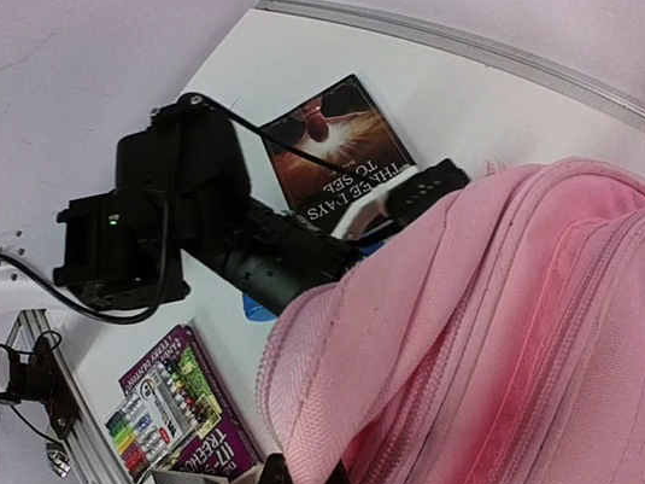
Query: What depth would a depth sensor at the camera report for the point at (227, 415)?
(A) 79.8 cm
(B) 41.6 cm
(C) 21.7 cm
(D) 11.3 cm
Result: (B) 41.6 cm
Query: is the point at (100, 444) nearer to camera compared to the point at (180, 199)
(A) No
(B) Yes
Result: (A) No
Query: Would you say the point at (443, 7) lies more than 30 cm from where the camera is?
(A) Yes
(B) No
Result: (A) Yes
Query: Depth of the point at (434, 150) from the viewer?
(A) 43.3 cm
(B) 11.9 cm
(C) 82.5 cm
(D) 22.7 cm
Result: (A) 43.3 cm
